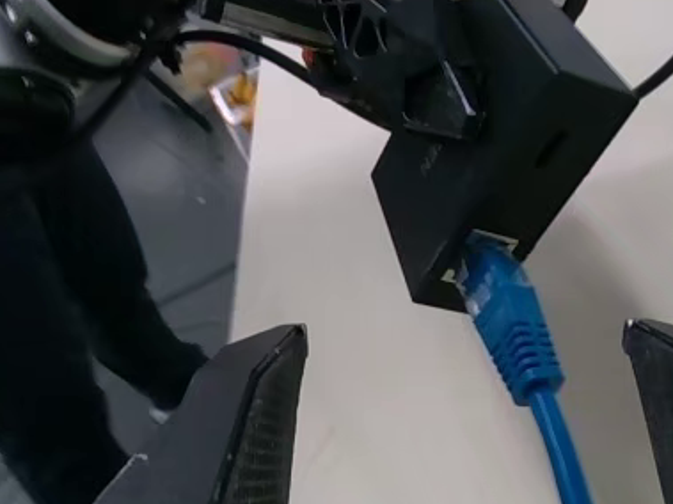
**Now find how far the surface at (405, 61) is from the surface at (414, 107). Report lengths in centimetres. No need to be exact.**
1 cm

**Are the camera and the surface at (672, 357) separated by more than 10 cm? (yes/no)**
no

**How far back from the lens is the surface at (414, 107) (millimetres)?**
I'd say 136 mm.

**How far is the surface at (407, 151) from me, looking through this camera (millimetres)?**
About 149 mm.

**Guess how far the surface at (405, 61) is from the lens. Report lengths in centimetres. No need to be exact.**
It's 13 cm away.

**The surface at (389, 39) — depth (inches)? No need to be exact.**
It's about 5 in away.

